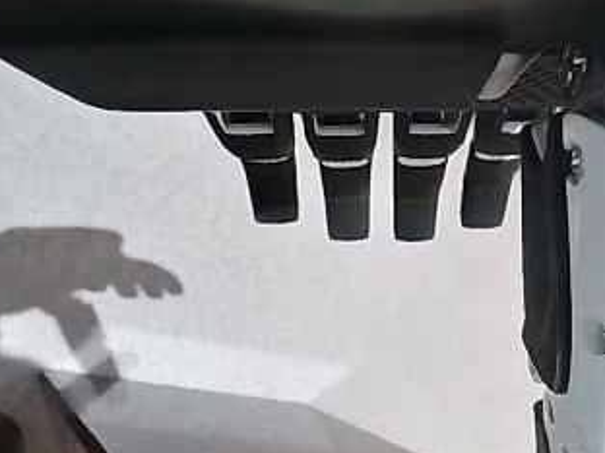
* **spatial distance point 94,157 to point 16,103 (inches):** 2.9
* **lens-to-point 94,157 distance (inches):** 24.5
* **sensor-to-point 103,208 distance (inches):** 24.3
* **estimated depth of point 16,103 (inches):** 23.6
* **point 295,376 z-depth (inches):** 26.9
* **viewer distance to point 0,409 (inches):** 21.6
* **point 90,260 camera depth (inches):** 23.8
